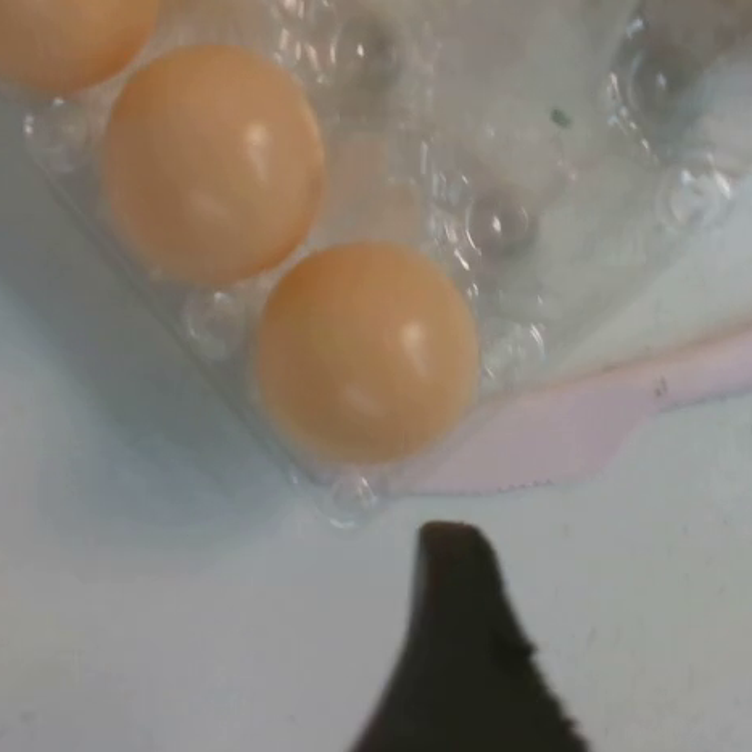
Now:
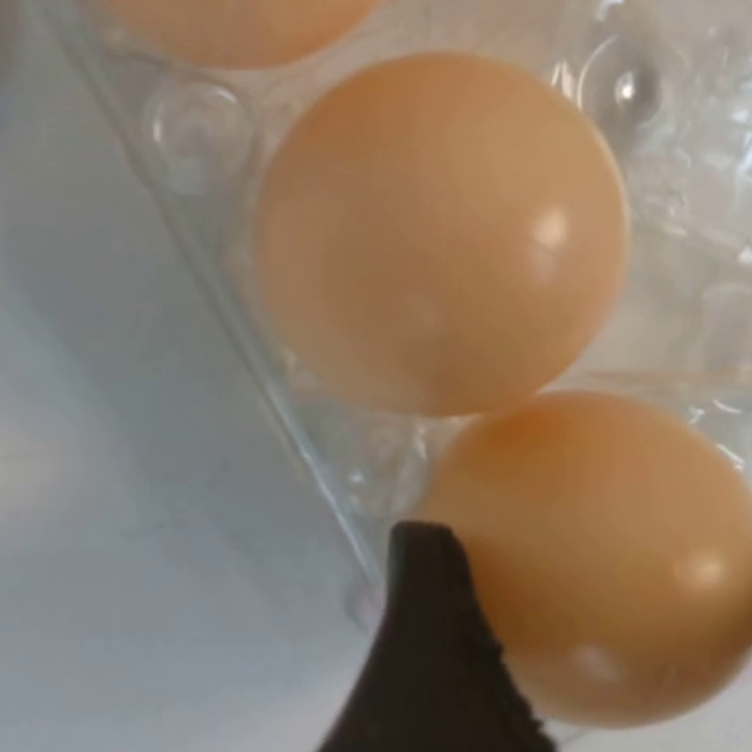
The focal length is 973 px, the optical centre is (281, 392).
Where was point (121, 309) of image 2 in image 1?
[83, 281]
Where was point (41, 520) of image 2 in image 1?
[61, 431]
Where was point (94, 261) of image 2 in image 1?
[58, 253]
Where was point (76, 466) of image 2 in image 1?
[76, 390]
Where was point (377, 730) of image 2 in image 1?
on the gripper
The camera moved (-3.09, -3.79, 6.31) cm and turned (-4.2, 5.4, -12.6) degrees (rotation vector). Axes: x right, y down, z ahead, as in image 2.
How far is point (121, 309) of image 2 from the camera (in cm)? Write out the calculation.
In image 1: (83, 281)
Lens distortion: small
Without the rotation = (83, 281) rotated by (4.2, -5.4, 12.6) degrees = (21, 153)
Parallax in y = 153 - 309 = -156 px
Pixels from centre = 153 - 392 = -239 px
Depth = (focal length × move down - pixels from centre × move ahead) / parallax = (973 × (-3.79) - (-239) × 6.31) / (-156) = (-3687.67 - (-1508.09)) / (-156) = -2179.58 / (-156) = 14.0 cm
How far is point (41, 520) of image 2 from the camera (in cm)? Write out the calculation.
In image 1: (61, 431)
Lens distortion: small
Without the rotation = (61, 431) rotated by (4.2, -5.4, 12.6) degrees = (-33, 300)
Parallax in y = 300 - 520 = -220 px
Pixels from centre = 300 - 392 = -92 px
Depth = (focal length × move down - pixels from centre × move ahead) / parallax = (973 × (-3.79) - (-92) × 6.31) / (-220) = (-3687.67 - (-580.52)) / (-220) = -3107.15 / (-220) = 14.1 cm
